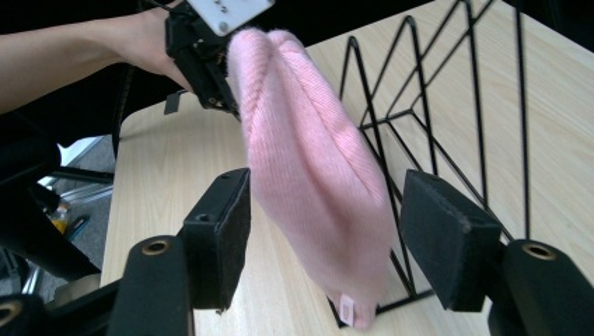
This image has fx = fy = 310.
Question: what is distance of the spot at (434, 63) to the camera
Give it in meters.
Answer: 0.399

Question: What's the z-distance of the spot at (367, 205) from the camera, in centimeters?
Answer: 14.7

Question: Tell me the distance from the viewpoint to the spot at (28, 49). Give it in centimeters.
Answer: 32.4

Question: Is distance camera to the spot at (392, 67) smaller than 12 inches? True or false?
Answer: False

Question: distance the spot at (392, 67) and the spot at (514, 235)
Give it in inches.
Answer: 10.0

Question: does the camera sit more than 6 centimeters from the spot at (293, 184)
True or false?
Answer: True

